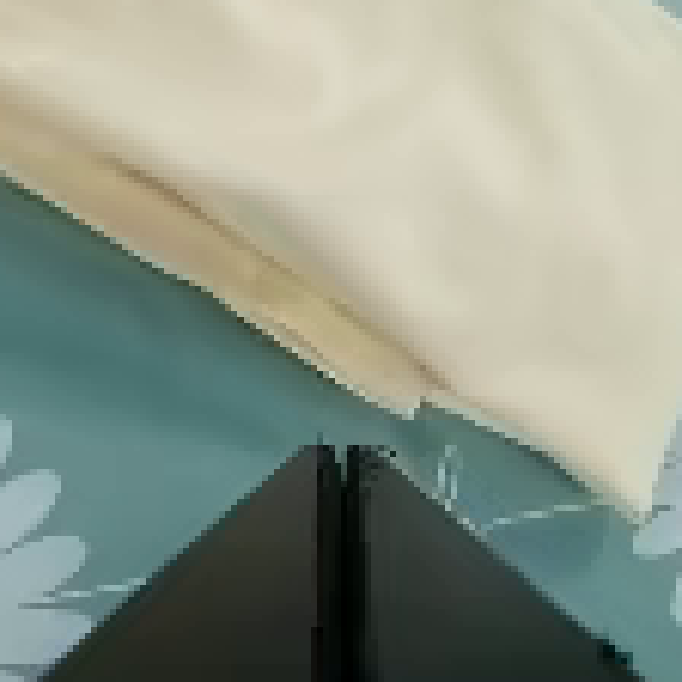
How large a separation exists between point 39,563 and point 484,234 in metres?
0.159

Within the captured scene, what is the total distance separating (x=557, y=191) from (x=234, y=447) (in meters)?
0.131

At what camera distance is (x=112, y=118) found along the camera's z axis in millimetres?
381

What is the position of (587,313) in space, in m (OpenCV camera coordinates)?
(0.077, -0.009, 0.454)

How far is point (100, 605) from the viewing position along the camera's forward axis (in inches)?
15.08

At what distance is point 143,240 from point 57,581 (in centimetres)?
9.2

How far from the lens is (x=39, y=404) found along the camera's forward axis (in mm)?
380

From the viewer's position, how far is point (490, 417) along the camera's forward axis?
444 mm

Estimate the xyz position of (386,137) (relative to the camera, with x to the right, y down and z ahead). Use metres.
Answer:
(0.013, -0.059, 0.419)

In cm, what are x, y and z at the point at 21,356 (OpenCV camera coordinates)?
(-8.2, 0.4, 37.9)

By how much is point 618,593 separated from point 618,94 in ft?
0.537

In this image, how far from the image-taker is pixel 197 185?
38.2cm

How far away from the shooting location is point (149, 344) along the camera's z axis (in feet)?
1.312

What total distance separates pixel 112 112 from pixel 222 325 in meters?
0.069

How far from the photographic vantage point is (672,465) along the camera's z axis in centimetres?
50.3

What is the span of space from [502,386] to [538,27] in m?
0.118

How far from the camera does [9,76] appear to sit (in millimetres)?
380

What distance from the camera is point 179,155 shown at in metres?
0.380
